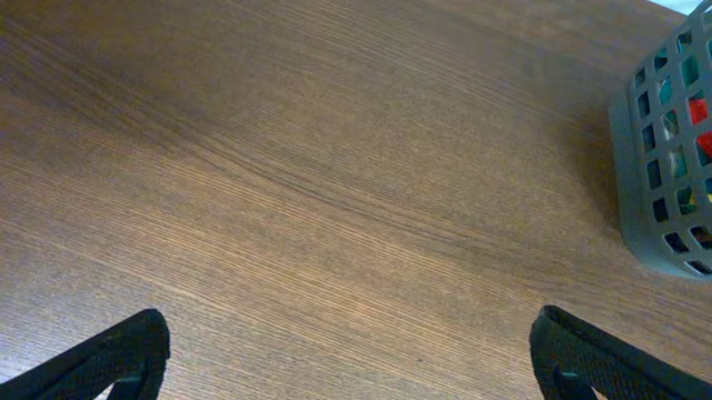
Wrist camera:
Quick one: depth of the surface at (402, 326)?
28.5 centimeters
Quick one: depth of the surface at (379, 79)?
36.2 centimeters
Quick one: depth of the surface at (438, 60)?
38.1 centimeters
